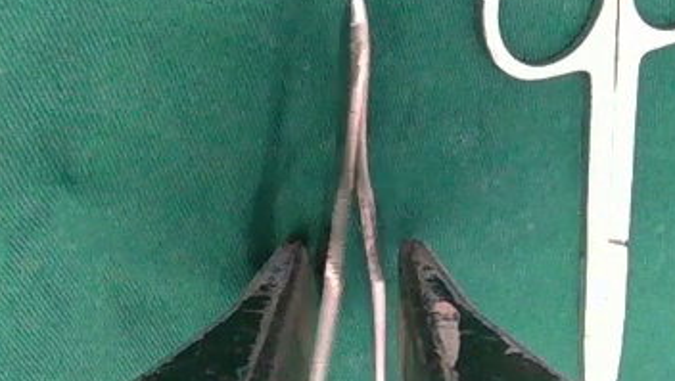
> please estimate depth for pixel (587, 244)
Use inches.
About 6.7 inches.
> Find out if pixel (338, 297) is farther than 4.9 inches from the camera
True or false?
True.
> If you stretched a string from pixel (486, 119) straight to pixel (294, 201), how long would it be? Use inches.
About 1.5 inches.
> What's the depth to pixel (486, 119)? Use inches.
About 5.8 inches.
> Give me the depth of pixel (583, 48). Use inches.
About 5.7 inches.
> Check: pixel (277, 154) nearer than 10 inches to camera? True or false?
True.
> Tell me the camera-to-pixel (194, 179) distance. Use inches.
About 5.3 inches.
